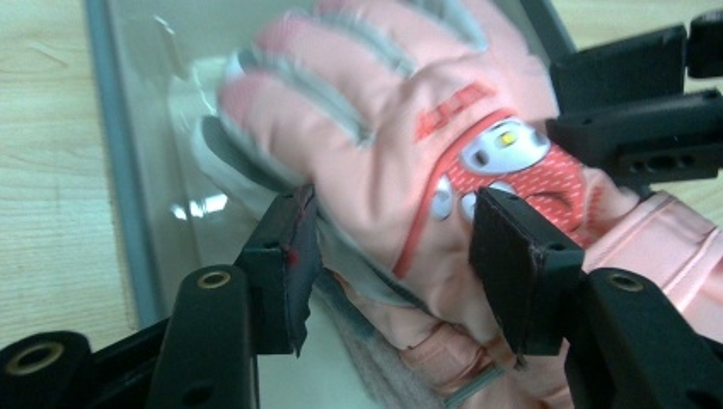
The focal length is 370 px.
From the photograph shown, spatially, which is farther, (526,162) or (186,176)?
(186,176)

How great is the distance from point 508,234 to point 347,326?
12.5cm

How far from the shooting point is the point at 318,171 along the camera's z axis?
10.1cm

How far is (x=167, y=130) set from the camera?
0.621 ft

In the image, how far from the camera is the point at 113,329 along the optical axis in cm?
16.3

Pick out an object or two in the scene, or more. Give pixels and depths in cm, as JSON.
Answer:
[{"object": "glove", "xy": [384, 144], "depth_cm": 10.5}, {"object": "bin wall", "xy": [120, 171], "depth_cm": 10.3}]

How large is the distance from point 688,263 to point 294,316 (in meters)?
0.105

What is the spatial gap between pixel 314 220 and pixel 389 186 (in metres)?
0.024

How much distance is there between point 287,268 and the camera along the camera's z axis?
71 millimetres

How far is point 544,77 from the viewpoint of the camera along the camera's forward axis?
0.436 feet

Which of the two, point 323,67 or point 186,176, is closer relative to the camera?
point 323,67

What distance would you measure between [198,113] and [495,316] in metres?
0.181

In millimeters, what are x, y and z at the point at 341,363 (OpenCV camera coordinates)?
(-10, 77, 179)

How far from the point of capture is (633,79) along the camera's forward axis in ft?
0.433

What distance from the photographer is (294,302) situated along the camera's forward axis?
0.247 feet

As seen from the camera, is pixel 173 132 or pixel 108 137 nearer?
pixel 108 137

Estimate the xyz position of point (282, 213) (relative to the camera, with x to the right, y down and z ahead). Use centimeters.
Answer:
(-1.8, 0.2, 8.2)

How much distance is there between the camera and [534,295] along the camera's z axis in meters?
0.069
